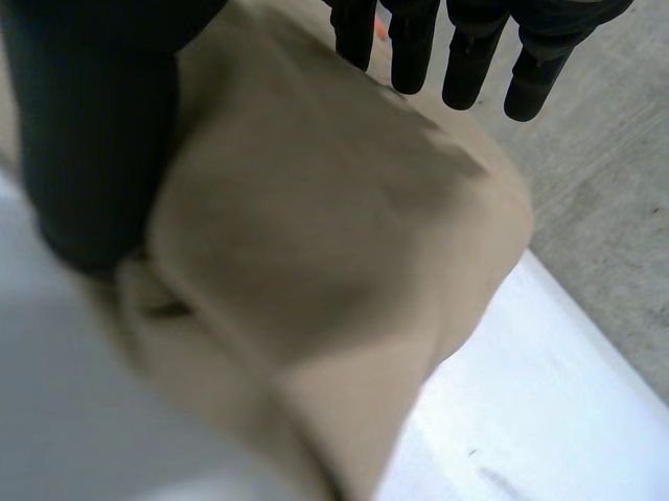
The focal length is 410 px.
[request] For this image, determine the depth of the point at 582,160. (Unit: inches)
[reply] 23.5 in
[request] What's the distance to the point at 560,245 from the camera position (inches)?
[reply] 23.8 in
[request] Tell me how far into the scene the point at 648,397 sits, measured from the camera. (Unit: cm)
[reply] 47.5 cm
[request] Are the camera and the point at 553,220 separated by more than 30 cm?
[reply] yes
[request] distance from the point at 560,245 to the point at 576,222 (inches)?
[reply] 1.5 in
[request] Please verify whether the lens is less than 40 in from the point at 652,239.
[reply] yes
